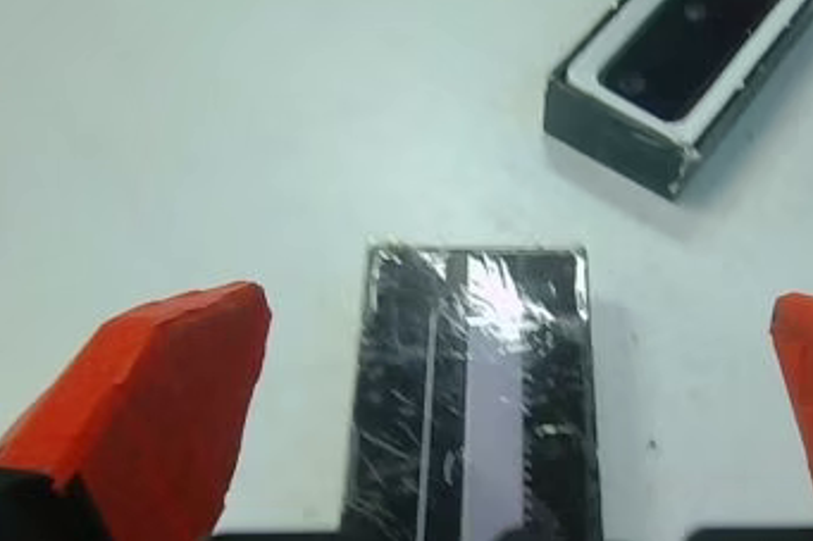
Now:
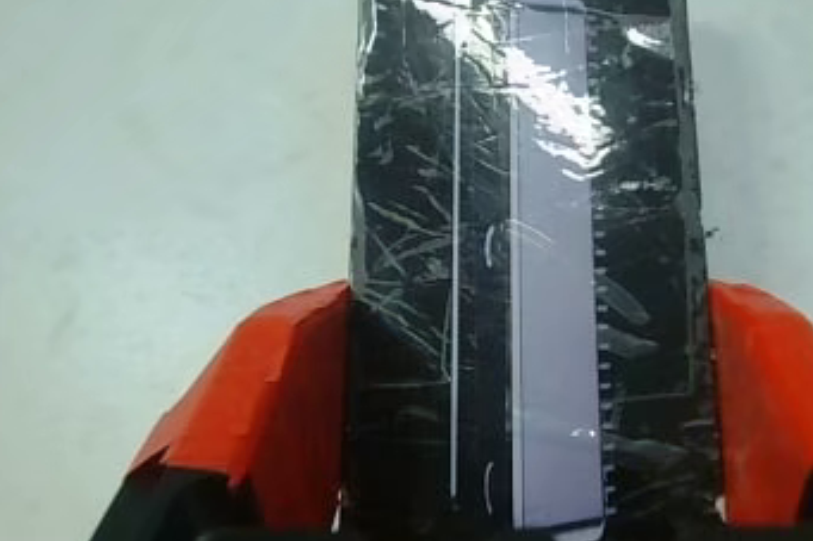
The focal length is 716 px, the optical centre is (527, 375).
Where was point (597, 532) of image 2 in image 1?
out of view
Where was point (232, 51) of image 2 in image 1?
[289, 283]
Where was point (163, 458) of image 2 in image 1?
on the gripper
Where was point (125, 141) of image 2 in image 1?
hidden
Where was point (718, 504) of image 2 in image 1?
out of view
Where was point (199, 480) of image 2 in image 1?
on the gripper
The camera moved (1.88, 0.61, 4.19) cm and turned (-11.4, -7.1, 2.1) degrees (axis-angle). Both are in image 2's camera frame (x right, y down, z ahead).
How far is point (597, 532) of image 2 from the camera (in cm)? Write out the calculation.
Same point in image 1: out of view, so can't triangulate
Estimated depth ≈ 10.2 cm
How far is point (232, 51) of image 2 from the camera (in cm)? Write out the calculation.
Same point in image 1: (289, 283)
Lens distortion: small
Corrected for the turn = (289, 283) rotated by (11.4, 7.1, -2.1) degrees = (370, 145)
Parallax in x = 370 − 232 = 138 px
Pixels from centre = 370 − 527 = -157 px
Depth = (focal length × move right − pixels from centre × move ahead) / parallax = (716 × 1.88 − (-157) × 4.19) / 138 = (1346.08 − (-657.83)) / 138 = 2003.91 / 138 = 14.5 cm
